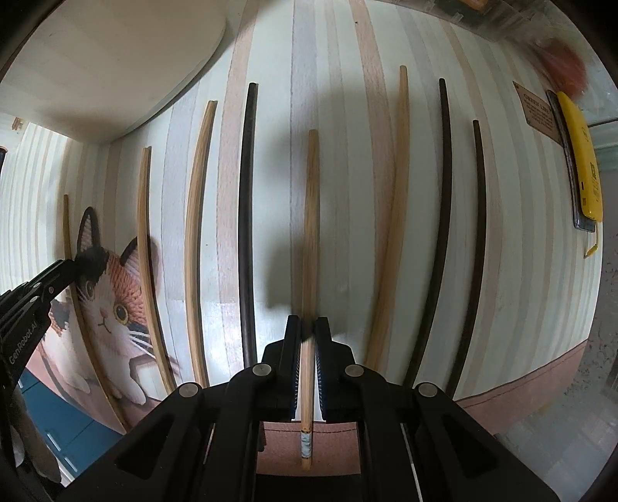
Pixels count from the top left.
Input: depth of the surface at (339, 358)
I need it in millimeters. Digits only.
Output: 86
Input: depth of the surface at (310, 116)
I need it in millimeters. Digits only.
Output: 113
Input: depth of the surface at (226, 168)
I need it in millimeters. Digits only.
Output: 118
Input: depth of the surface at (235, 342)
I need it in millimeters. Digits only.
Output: 131
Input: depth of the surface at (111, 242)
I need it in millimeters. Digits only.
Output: 123
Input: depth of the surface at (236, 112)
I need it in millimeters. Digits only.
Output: 113
